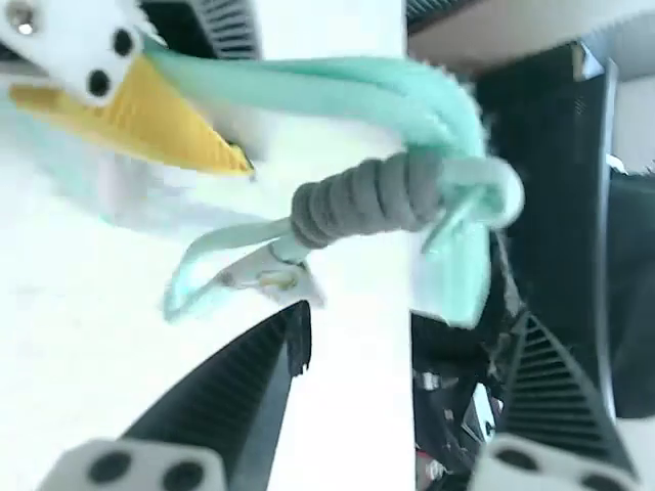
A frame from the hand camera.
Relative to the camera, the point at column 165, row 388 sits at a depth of 31 centimeters.
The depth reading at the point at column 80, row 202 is 27 centimeters.
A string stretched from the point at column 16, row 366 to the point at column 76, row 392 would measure 4 centimeters.
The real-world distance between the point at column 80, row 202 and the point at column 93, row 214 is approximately 1 centimeter.
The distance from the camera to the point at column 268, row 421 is 10 centimeters.
